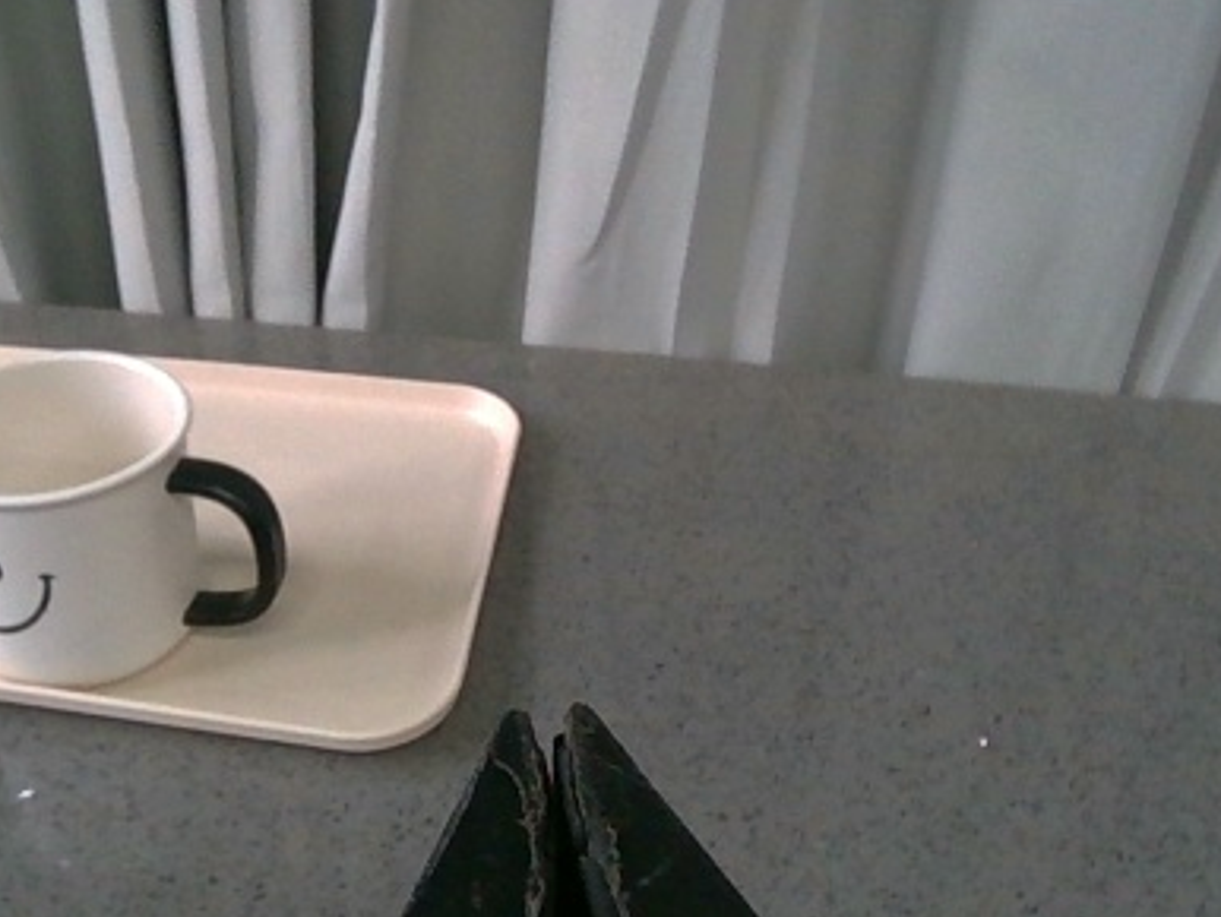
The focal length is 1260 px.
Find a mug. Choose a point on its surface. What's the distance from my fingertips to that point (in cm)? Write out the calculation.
Where the fingertips would meet: at (545, 746), depth ≈ 10.0 cm
Mug: at (49, 463), depth ≈ 47.5 cm
Forward = object depth - fingertip depth = 47.5 - 10.0 = 37.5 cm
Right of the fingertips ≈ -15.8 cm
Down from the fingertips ≈ -2.3 cm
Straight-line distance = √(forward² + right² + down²) = √(37.5² + (-15.8)² + (-2.3)²) = 40.8 cm
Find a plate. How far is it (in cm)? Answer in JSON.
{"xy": [387, 472], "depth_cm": 55.4}
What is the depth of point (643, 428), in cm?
58.9
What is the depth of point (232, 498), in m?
0.416
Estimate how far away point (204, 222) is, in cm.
64.9
